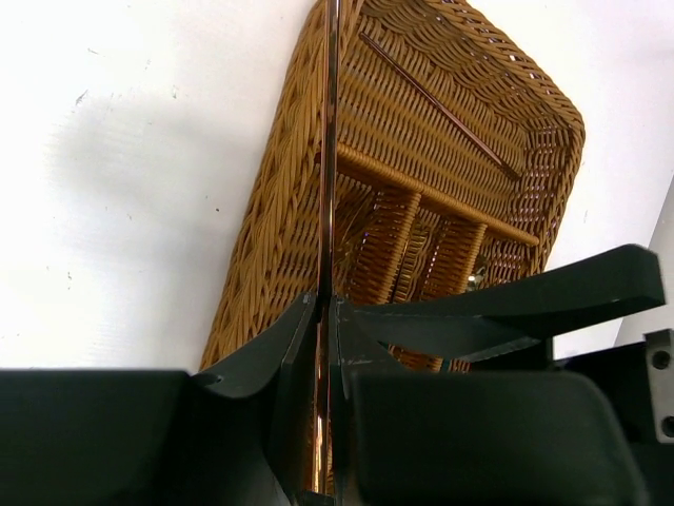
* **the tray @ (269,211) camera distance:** 24.2 cm.
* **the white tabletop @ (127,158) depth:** 24.4 cm.
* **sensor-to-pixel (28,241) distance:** 22.8 cm.
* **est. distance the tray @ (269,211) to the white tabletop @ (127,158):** 9.1 cm.
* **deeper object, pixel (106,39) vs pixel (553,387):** Pixel (106,39).
